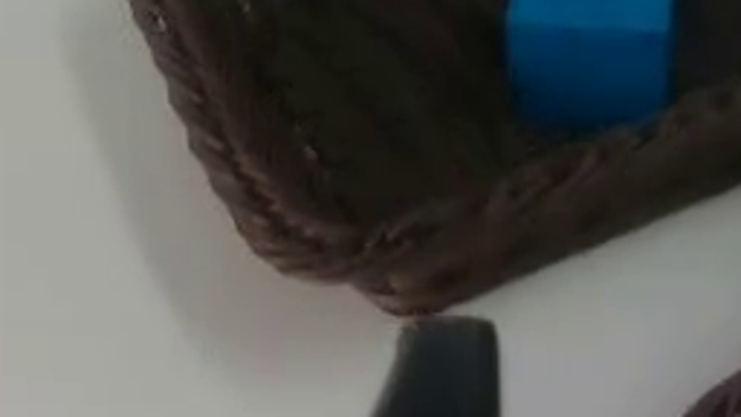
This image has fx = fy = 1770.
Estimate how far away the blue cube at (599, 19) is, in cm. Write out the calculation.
Actual size ≈ 5.0 cm
Edges: (507, 16), (672, 23)
Apparent size = √((672 - 507)² + (23 - 16)²) = 165 px
Distance = focal length · actual size / apparent size = 1770 · 5.0 / 165 = 53.6 cm
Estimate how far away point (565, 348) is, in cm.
53.1
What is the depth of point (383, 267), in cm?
47.7
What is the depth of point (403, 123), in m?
0.582
